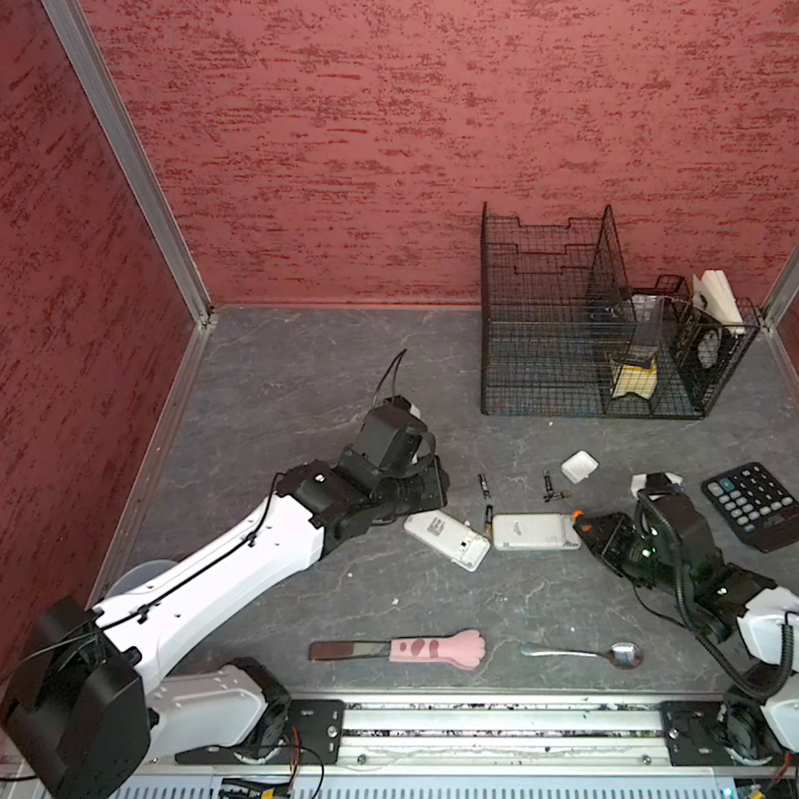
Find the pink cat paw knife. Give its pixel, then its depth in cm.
(465, 650), 79.6 cm
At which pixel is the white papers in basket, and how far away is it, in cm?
(711, 291), 99.8 cm
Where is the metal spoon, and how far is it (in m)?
(627, 656), 0.790 m
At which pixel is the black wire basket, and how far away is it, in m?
(564, 333), 1.205 m
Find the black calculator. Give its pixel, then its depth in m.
(749, 497), 0.952 m
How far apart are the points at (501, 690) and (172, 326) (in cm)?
89.5
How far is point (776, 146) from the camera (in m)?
0.996
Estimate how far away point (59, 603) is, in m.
0.430
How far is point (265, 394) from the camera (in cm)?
109.6
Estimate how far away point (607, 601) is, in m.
0.866
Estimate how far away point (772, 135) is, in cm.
97.9
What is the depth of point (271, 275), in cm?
121.3
